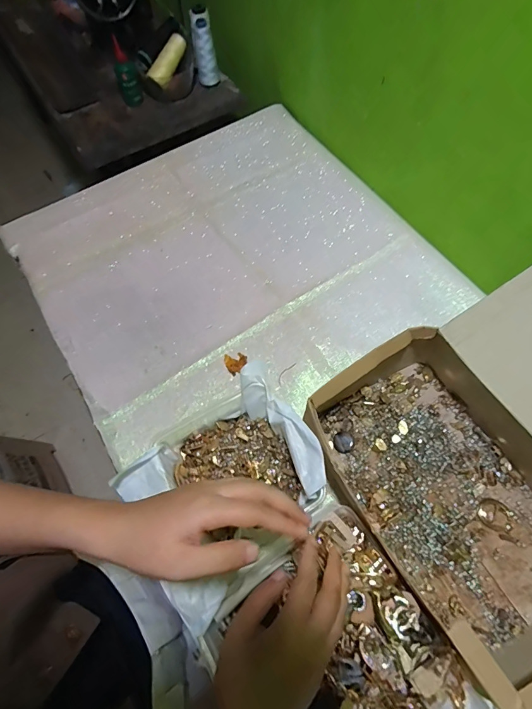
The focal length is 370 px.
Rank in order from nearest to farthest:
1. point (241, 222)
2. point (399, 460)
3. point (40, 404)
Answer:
1. point (399, 460)
2. point (241, 222)
3. point (40, 404)

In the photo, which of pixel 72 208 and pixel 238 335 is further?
pixel 72 208

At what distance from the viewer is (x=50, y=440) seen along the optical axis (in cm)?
123.9

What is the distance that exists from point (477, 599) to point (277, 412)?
12.04 inches

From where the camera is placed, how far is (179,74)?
2.532 ft

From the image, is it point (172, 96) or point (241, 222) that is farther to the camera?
point (172, 96)

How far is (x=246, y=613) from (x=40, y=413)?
123.7 centimetres

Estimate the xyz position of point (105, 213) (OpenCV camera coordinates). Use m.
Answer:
(-0.297, -0.260, 0.685)

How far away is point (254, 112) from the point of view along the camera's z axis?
78.7 cm

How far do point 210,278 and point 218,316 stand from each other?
7.7 centimetres

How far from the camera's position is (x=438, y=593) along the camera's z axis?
1.382ft

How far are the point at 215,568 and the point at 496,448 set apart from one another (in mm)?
406

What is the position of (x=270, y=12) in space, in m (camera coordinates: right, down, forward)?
(0.008, -0.628, 0.681)

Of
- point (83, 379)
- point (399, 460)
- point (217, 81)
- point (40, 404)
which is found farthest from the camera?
point (40, 404)

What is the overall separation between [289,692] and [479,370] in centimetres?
35.9

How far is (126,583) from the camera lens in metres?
0.39

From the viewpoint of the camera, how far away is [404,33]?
485mm

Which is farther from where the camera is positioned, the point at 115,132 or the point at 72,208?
the point at 115,132

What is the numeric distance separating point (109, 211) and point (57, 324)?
0.24m

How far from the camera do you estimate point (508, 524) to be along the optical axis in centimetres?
44.8

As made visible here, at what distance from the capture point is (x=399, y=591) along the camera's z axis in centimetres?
35.9

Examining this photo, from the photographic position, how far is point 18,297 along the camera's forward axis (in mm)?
1450

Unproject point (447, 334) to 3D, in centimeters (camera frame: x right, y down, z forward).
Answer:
(21.3, -2.3, 43.6)
